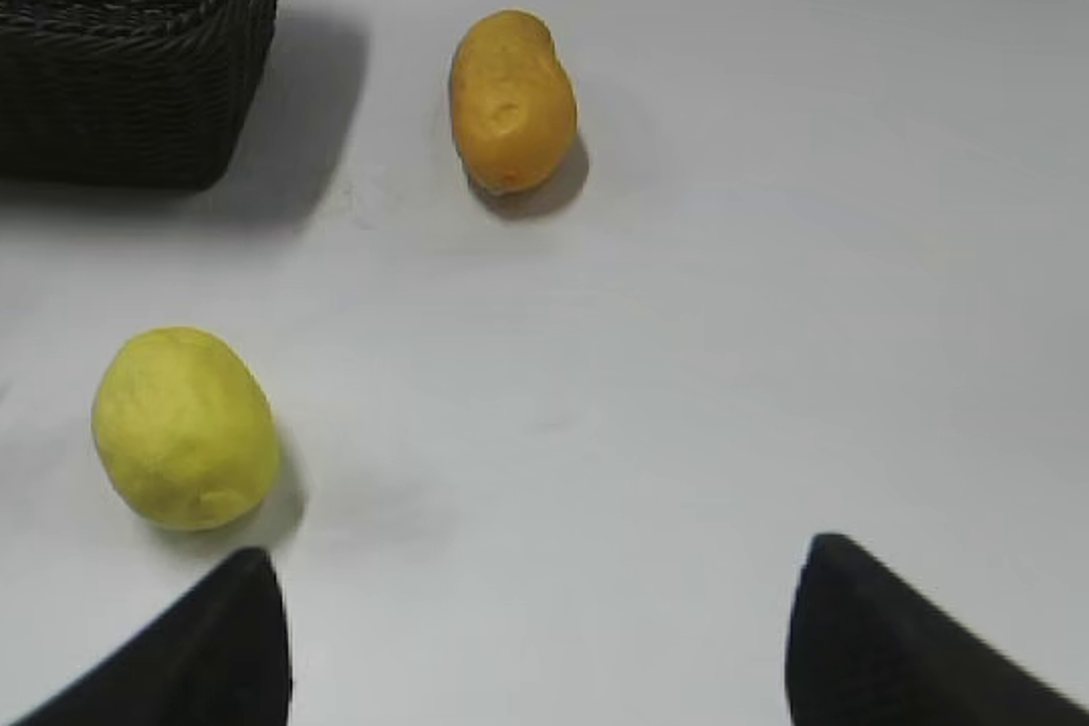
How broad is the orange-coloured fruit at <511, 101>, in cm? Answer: 5.8 centimeters
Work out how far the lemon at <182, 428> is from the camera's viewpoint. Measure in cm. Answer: 32.7 centimeters
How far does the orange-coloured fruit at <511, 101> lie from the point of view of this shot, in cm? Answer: 45.2 centimeters
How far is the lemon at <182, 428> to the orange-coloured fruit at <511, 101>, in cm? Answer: 21.9 centimeters
